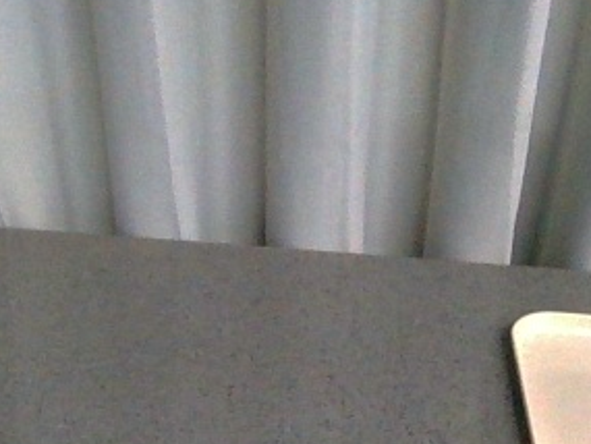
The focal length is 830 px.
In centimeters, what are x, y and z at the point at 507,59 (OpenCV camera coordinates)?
(14.6, -11.1, 59.6)

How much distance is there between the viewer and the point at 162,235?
70.8cm

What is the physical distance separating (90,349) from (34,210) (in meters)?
0.212

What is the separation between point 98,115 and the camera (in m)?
0.679

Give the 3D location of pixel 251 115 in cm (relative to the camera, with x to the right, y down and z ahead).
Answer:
(-3.5, -8.4, 67.5)

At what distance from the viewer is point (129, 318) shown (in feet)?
1.956

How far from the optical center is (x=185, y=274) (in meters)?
0.666

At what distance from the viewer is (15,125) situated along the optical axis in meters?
0.674

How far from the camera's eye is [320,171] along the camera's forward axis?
2.165ft

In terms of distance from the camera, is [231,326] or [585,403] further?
[231,326]

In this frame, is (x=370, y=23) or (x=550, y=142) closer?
(x=370, y=23)

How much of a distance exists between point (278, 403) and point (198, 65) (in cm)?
28.1

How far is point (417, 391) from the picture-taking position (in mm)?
525

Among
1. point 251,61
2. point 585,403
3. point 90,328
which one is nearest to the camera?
point 585,403

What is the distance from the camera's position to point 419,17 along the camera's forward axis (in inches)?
24.45

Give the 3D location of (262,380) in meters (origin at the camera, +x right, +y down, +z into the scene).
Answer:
(-0.022, 0.103, 0.528)

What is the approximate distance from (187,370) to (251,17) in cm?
27.1

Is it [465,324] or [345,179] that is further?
[345,179]

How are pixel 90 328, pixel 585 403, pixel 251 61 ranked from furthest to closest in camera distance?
pixel 251 61 → pixel 90 328 → pixel 585 403

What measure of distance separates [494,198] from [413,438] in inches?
9.56

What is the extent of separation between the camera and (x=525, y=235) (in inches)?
28.15

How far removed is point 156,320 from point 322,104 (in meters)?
0.202

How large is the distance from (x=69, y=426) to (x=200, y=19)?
0.320m
